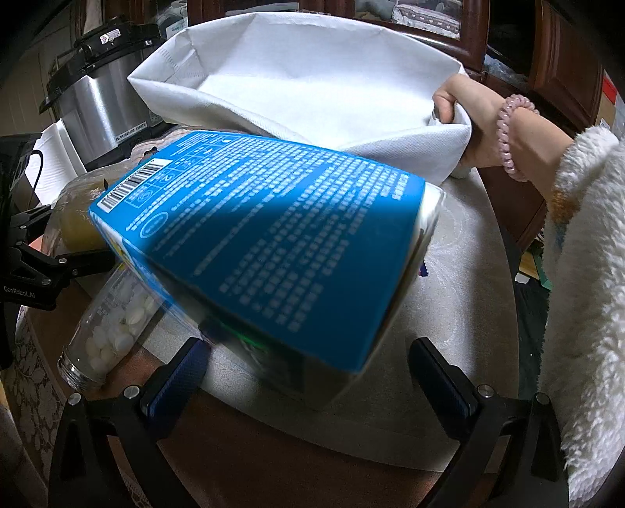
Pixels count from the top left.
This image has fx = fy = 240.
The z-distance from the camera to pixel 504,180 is 47.4 cm.
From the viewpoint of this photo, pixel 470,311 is 12.3 cm away.
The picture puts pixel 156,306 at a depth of 12.0 cm.
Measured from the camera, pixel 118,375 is 9.7 cm away.
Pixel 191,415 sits 9.0 cm from the camera.
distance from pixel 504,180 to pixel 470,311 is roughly 63.7 cm
